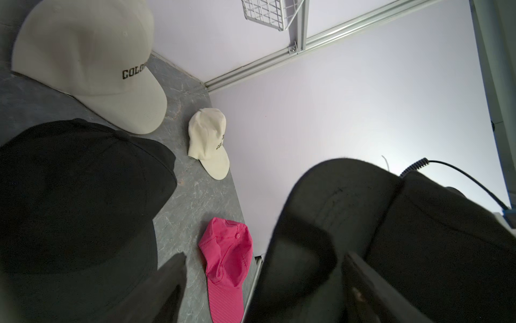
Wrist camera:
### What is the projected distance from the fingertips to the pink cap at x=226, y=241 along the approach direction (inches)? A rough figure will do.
11 in

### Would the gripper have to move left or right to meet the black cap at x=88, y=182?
left

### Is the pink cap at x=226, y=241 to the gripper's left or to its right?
left

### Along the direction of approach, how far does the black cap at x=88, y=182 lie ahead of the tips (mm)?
76 mm

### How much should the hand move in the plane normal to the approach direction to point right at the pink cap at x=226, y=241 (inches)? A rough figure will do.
4 in left, 13 in down

